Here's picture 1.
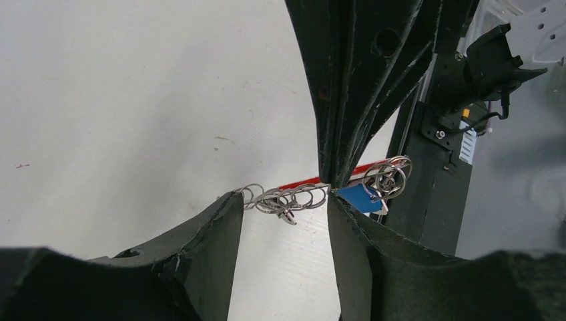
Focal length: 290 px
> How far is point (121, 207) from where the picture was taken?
I'd estimate 33.4 centimetres.
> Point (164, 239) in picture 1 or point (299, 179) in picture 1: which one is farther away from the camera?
Point (299, 179) in picture 1 is further away.
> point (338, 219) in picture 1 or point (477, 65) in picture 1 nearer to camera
Pretty sure it's point (338, 219) in picture 1.
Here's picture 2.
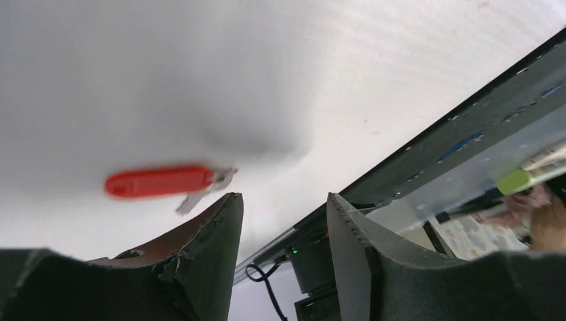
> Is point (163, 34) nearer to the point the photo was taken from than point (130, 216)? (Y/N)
Y
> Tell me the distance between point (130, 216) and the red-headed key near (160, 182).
About 4.7 centimetres.
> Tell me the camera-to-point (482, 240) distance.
Point (482, 240) sits about 213.9 centimetres away.
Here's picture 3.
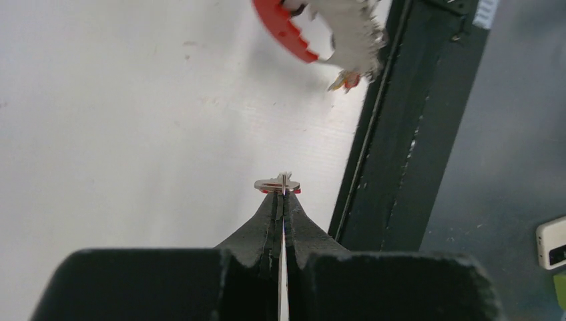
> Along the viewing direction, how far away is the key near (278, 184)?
Its depth is about 15.2 centimetres.
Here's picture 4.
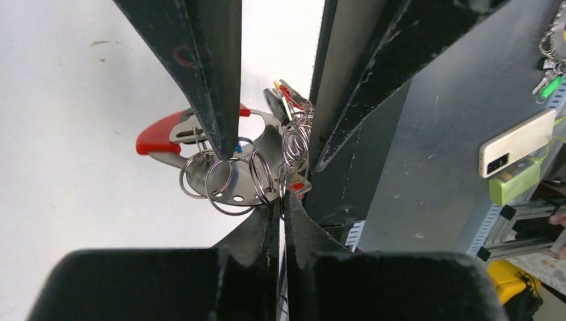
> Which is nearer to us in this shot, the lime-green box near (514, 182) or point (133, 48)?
Going with point (133, 48).
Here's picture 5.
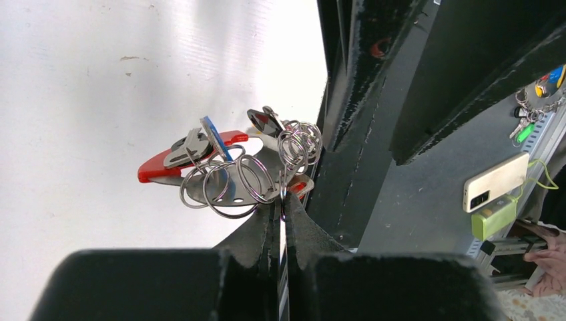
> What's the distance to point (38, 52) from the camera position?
26.9 centimetres from the camera.
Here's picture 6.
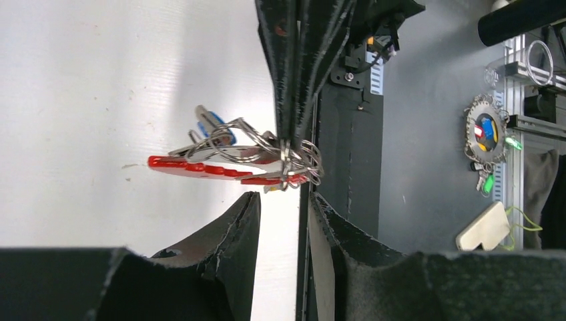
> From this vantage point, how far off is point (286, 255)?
That's 42.8 centimetres.
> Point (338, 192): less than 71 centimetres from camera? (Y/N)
Y
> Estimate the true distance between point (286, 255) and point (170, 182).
About 19.6 centimetres.
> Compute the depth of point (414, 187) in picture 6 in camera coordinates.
Roughly 54.4 centimetres.
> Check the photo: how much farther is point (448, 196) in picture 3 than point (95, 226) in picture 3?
By about 9.0 centimetres.
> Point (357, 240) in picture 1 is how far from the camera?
8.7 centimetres or so.
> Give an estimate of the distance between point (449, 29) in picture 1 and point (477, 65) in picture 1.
Somewhere around 36.9 centimetres.
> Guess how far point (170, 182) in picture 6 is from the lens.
Approximately 36.4 centimetres.
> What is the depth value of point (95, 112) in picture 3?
It's roughly 33.4 centimetres from the lens.
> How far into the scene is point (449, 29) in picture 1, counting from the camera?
12.6 centimetres.
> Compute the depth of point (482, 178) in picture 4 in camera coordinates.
Roughly 57.9 centimetres from the viewpoint.
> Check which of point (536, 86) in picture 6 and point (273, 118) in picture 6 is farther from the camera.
Point (536, 86) in picture 6, it's more distant.
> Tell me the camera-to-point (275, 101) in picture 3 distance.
I'd say 37.1 centimetres.
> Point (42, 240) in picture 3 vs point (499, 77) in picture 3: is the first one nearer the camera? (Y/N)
Y
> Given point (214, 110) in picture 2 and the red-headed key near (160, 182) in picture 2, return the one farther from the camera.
Looks like the red-headed key near (160, 182) in picture 2.
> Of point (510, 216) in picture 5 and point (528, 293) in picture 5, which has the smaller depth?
Point (510, 216) in picture 5 is closest.
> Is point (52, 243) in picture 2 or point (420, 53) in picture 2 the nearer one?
That would be point (420, 53) in picture 2.
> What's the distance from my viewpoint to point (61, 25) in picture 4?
Depth: 26.6 centimetres.
